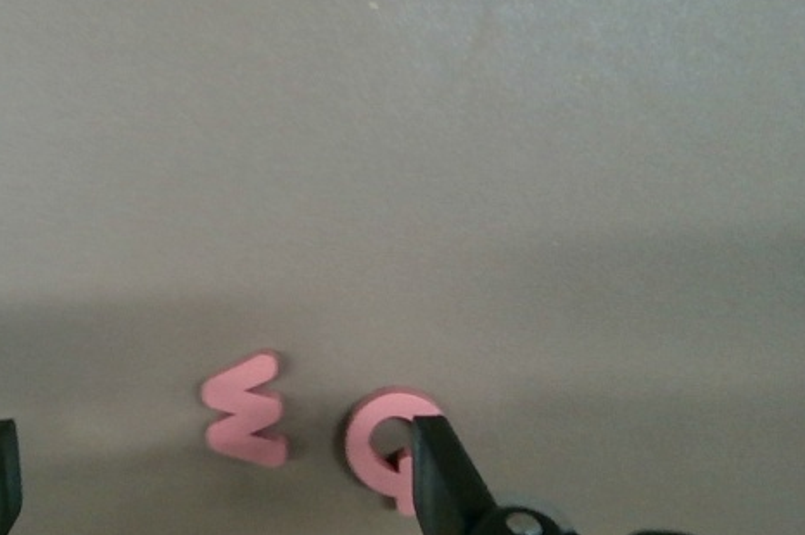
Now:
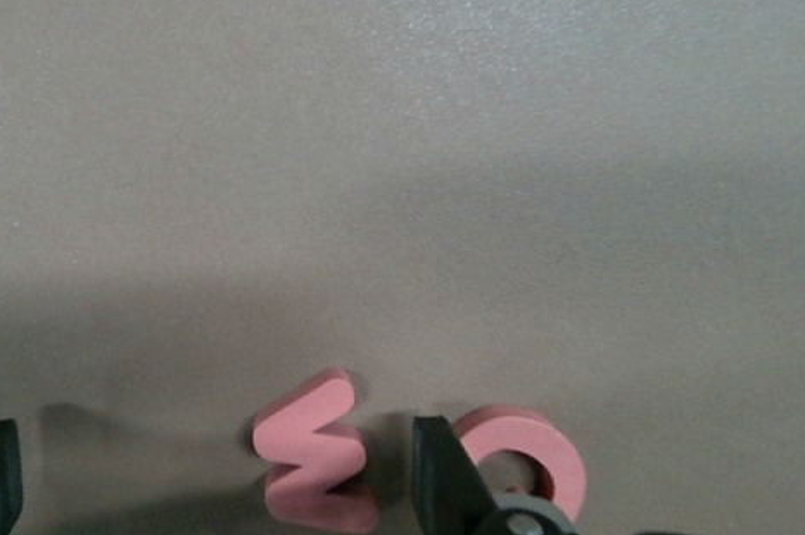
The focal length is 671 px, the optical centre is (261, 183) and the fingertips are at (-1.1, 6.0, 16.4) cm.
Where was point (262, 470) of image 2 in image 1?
[204, 416]
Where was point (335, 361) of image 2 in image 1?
[267, 343]
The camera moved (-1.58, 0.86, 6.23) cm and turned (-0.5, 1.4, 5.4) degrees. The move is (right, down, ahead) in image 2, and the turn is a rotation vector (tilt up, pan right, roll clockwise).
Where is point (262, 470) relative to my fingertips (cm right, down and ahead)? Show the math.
In image 1: (204, 416)
Lens distortion: small
With the camera's turn undone = (204, 416) rotated by (0.5, -1.4, -5.4) degrees = (210, 415)
Shift in y = 415 - 470 = -55 px
Pixels from centre = 415 - 183 = 232 px
Depth = (focal length * move down - pixels from centre * move ahead) / shift = (671 * 0.86 - 232 * 6.23) / (-55) = (577.06 - 1445.36) / (-55) = -868.3 / (-55) = 15.8 cm
Right of the camera = (x - centre x) * depth / focal length = (262 - 261) * 15.8 / 671 = 0.0 cm
Down from the camera = (y - centre y) * depth / focal length = (470 - 183) * 15.8 / 671 = 6.8 cm
From the fingertips = (right, down, depth) - fingertips = (0.0, 6.8, 15.8) - (-1.1, 6.0, 16.4) = (1.1, 0.8, -0.6) cm
Would the fingertips close on that exact spot? yes
